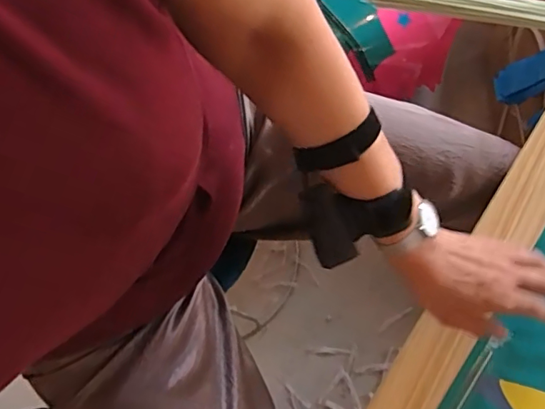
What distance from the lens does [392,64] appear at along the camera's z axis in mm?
1001

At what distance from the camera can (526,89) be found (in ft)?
2.694

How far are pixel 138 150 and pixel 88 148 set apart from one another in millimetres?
25

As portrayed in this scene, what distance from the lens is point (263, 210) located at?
622mm

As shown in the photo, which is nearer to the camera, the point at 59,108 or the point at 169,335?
the point at 59,108

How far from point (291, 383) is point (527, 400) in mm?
618

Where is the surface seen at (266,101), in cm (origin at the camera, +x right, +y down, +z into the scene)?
(-0.3, -7.6, 38.8)

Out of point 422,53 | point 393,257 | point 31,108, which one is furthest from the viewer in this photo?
point 422,53

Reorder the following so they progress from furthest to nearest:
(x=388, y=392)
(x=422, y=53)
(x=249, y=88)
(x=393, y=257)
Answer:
1. (x=422, y=53)
2. (x=388, y=392)
3. (x=393, y=257)
4. (x=249, y=88)

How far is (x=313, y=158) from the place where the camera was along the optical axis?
0.408 m

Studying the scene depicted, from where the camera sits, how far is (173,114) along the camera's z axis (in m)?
0.249

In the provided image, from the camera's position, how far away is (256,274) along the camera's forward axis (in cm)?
109.7

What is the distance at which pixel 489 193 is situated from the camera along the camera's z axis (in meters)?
0.558

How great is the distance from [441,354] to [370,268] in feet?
1.809

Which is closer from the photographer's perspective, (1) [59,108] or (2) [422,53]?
(1) [59,108]

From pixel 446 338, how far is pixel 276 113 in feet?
0.932

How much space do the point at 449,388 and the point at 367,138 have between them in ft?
0.927

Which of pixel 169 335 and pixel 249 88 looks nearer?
pixel 249 88

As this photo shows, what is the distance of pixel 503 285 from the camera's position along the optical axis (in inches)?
16.98

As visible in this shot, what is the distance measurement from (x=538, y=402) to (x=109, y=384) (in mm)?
431

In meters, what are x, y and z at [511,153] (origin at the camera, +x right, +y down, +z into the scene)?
(0.280, -0.060, 0.571)

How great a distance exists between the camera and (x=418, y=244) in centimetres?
43.3

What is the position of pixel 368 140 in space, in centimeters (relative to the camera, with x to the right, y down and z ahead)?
(7.6, -5.0, 39.7)
